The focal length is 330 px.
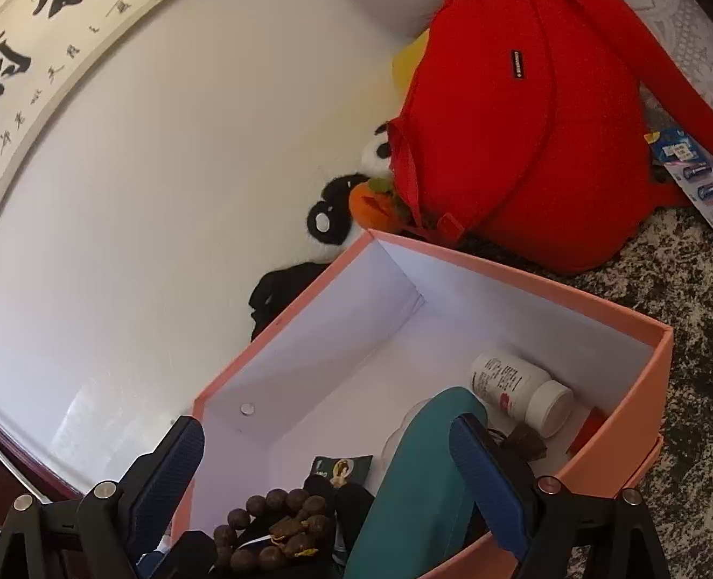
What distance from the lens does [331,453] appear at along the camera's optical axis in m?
0.321

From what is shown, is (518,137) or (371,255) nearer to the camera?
(518,137)

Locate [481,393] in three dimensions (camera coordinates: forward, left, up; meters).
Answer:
(0.224, -0.094, -0.074)

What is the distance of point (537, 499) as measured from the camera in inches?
2.38

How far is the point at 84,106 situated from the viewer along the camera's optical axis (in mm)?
464

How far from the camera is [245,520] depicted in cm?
19.6

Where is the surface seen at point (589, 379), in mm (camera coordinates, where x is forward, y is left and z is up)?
(151, -137, -46)

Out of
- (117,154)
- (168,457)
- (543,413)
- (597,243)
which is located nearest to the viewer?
(168,457)

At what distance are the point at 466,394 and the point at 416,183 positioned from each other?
24.6cm

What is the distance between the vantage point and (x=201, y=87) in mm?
540

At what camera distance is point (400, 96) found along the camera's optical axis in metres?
0.647

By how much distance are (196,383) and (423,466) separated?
680mm

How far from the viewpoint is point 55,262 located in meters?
0.526

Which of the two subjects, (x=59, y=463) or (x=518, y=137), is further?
(x=59, y=463)

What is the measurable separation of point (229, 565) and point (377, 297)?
312mm

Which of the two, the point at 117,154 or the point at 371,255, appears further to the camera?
the point at 117,154

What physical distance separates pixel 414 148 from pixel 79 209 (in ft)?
2.262

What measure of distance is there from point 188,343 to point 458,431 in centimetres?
69.9

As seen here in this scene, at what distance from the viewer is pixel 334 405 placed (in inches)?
15.08

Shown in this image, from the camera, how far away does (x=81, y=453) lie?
63.3 centimetres

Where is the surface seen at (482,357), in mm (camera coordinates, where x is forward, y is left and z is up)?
(239, -99, -50)

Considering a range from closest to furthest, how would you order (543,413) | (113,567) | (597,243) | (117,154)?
(113,567) < (543,413) < (597,243) < (117,154)

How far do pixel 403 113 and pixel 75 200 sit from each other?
687 mm
